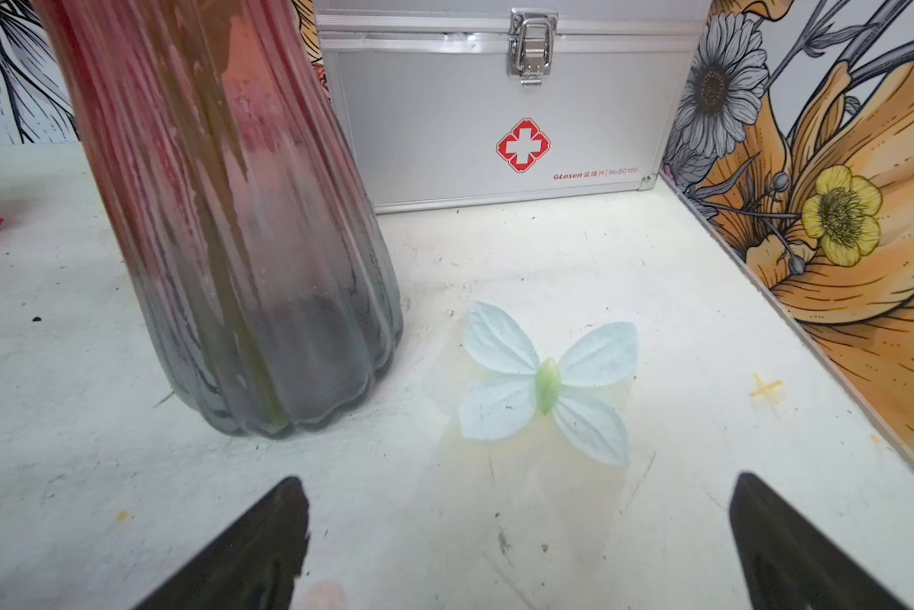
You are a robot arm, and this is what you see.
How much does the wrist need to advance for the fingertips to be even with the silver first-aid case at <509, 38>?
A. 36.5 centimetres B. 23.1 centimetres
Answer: B.
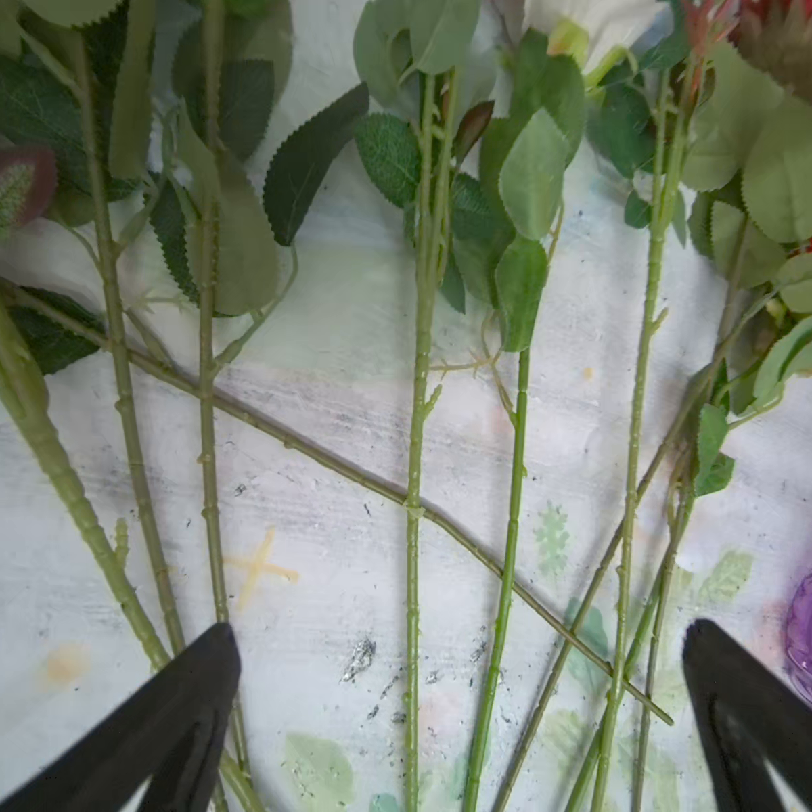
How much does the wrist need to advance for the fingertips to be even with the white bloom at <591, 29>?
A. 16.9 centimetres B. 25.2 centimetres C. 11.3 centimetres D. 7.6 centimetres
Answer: A.
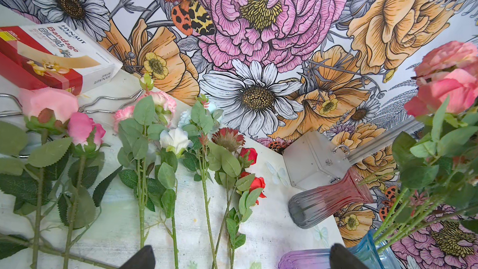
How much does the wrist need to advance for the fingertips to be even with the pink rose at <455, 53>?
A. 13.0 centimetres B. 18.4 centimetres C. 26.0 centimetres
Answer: C.
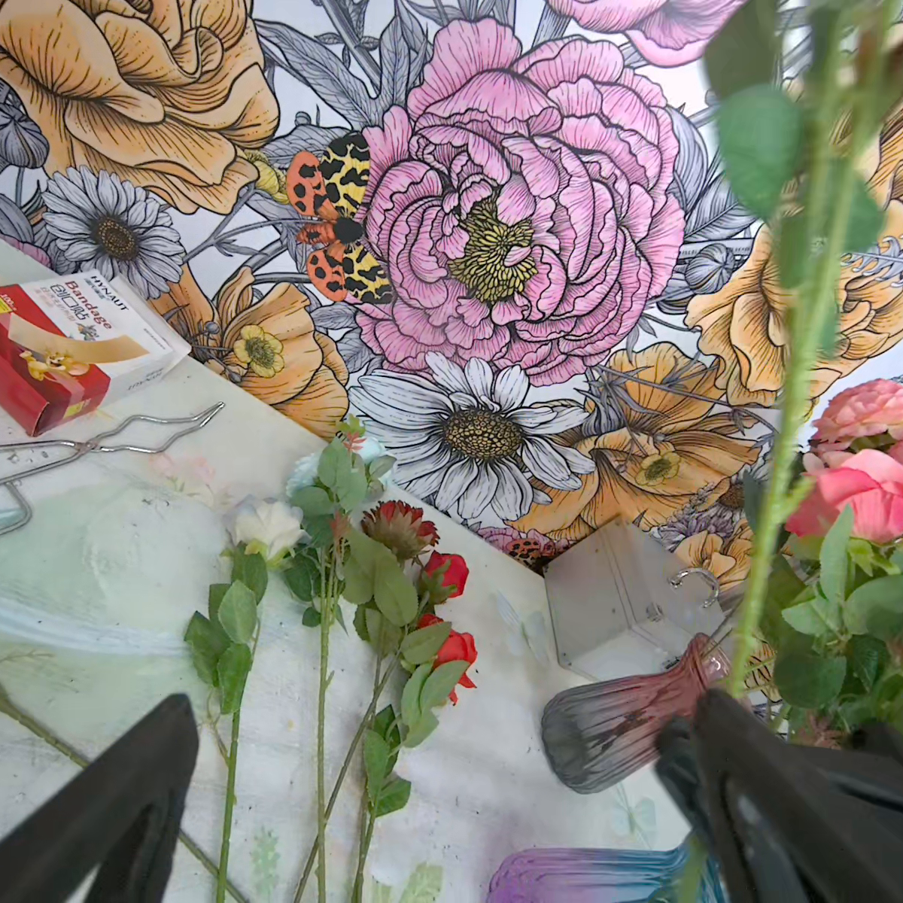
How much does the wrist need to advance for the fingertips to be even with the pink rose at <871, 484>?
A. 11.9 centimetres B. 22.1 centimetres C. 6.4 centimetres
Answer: B.
